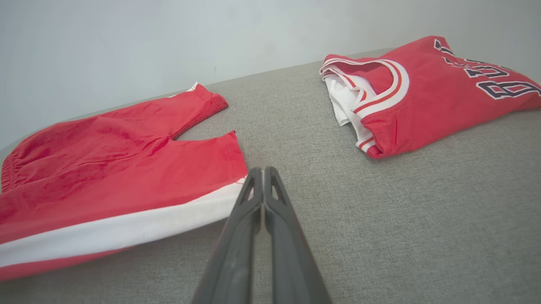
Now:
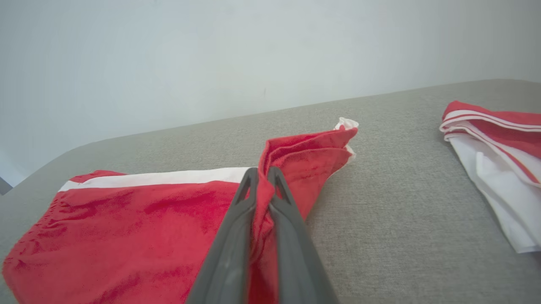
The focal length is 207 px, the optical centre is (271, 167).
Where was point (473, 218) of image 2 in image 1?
[323, 115]
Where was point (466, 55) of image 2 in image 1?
[372, 33]
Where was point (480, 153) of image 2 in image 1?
[334, 80]
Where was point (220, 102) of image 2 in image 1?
[174, 79]
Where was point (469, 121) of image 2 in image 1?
[333, 64]
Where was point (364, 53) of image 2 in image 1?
[292, 33]
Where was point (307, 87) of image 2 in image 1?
[249, 63]
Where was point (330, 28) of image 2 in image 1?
[262, 11]
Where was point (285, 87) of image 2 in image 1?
[231, 63]
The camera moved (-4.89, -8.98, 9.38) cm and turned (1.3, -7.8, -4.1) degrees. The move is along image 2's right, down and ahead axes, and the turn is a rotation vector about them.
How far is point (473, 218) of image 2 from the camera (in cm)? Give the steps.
In image 1: (323, 115)
Lens distortion: too large to triangulate
Depth ≈ 14.6 cm
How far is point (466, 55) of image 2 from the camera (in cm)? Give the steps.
In image 1: (372, 33)
Lens distortion: too large to triangulate
Depth ≈ 42.7 cm
